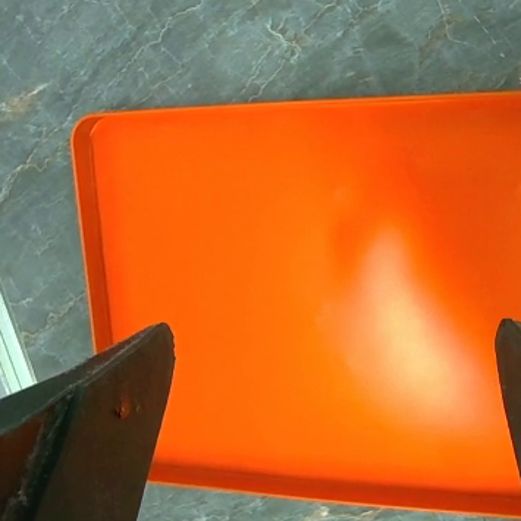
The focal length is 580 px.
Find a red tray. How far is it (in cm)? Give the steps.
Location: (333, 253)
Edges: (427, 95), (444, 510)
Size in pixels = √((444 - 427)² + (510 - 95)²) = 415 px
Real size ≈ 20.9 cm
Depth = focal length × real size / size in pixels = 580 × 20.9 / 415 = 29.2 cm
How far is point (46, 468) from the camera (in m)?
0.08
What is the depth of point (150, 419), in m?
0.13
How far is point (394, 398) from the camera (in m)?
0.29
